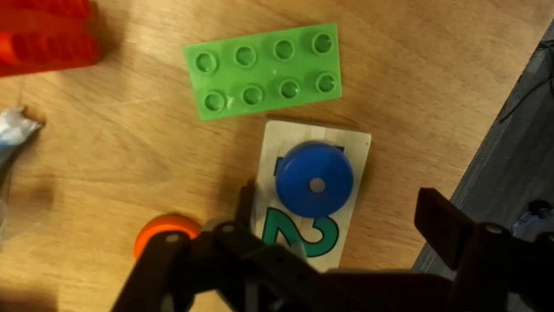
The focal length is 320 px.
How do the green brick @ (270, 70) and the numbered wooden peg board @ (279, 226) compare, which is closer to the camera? Weighing the green brick @ (270, 70) against the numbered wooden peg board @ (279, 226) for camera distance, the nearer is the green brick.
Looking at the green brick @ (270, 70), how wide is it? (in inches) The width of the green brick @ (270, 70) is 1.2 inches.
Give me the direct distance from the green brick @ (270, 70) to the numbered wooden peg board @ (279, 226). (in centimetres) Between the green brick @ (270, 70) and the numbered wooden peg board @ (279, 226), the distance is 8.1 centimetres.
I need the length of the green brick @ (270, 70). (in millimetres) At its longest, the green brick @ (270, 70) measures roughly 63 millimetres.
